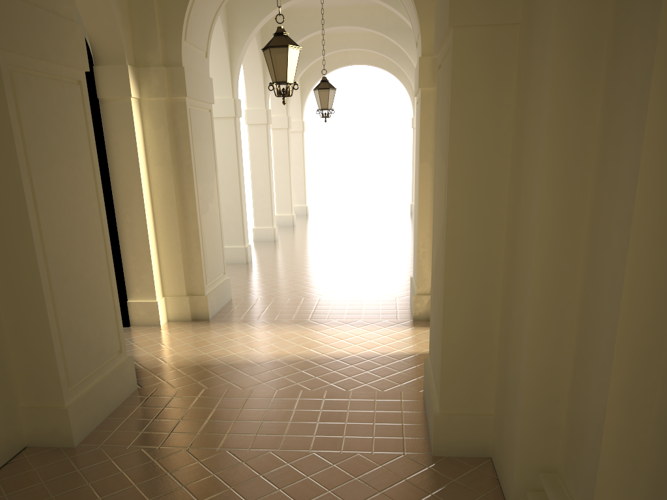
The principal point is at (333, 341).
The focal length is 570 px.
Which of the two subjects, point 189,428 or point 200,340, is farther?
point 200,340

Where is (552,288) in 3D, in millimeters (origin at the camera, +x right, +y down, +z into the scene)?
(1449, -351, 3783)

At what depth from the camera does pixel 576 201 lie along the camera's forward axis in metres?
3.60

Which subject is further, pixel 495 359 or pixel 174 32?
pixel 174 32

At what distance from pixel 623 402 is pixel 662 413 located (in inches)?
7.6

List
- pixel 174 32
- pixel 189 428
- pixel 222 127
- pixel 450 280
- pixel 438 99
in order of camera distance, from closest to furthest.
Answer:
pixel 450 280
pixel 438 99
pixel 189 428
pixel 174 32
pixel 222 127

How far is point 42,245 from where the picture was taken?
5.22m

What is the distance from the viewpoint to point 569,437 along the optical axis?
386 cm

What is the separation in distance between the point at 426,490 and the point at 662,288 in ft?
8.36

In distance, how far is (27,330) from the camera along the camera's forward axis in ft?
17.5

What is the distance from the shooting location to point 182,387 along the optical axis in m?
7.04

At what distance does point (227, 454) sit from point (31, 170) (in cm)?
309

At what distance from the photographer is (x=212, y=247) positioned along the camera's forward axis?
1018 cm

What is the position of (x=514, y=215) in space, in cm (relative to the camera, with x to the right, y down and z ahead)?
(138, -96, 434)

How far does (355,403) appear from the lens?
645 cm

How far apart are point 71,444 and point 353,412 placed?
2885 millimetres

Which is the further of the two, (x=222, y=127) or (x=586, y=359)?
(x=222, y=127)

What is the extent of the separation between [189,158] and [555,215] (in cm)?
695

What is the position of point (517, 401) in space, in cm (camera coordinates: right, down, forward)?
(136, 45, 421)

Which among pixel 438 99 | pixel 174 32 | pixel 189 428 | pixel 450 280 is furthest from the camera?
pixel 174 32

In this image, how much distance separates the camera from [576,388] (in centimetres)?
372

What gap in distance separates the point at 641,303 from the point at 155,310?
26.1ft

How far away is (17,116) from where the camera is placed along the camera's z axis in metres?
4.87
